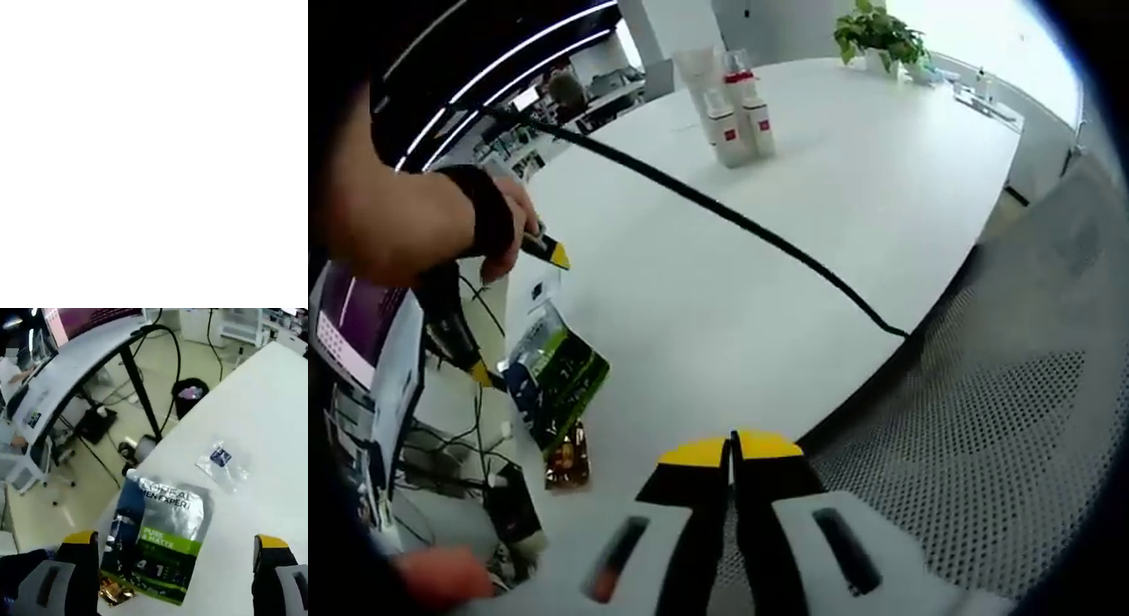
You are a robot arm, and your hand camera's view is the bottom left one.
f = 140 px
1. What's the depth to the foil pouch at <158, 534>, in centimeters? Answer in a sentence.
Relative to the camera, the foil pouch at <158, 534> sits at a depth of 14.9 centimeters.
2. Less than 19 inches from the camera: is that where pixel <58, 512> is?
no
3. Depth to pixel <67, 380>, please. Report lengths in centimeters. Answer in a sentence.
Looking through the camera, pixel <67, 380> is about 12.4 centimeters away.
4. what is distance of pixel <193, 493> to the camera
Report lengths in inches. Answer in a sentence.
The estimated depth of pixel <193, 493> from the camera is 6.3 inches.
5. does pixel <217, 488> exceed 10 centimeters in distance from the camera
yes
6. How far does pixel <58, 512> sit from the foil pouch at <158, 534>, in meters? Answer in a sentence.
Measured in 3D, the distance from the foil pouch at <158, 534> to pixel <58, 512> is 1.394 meters.
